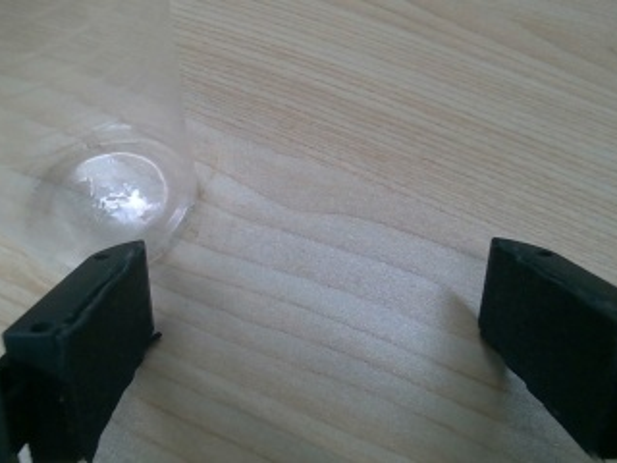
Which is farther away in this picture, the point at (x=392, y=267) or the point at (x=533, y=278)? The point at (x=392, y=267)
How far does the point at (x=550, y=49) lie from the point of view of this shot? 162 millimetres
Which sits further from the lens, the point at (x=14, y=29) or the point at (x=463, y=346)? The point at (x=14, y=29)
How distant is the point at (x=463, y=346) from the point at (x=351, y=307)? 29 millimetres
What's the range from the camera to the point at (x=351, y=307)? 109 millimetres
